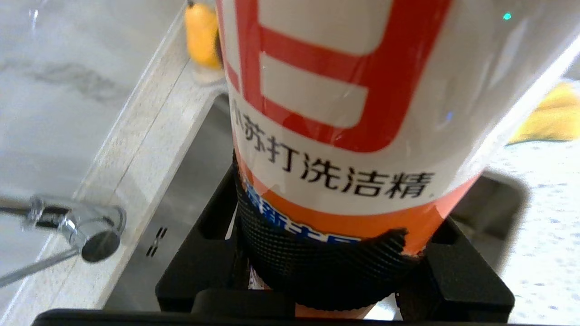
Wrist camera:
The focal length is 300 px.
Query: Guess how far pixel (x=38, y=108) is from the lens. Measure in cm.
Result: Roughly 38.0 cm from the viewpoint.
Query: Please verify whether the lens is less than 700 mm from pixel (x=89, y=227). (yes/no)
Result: Yes.
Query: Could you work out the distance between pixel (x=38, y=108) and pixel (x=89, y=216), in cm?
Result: It comes to 16.2 cm.
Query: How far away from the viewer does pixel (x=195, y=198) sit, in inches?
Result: Close to 19.2 in.
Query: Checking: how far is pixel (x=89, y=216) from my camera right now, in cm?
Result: About 35.5 cm from the camera.
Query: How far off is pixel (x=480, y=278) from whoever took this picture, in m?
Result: 0.077 m, roughly.
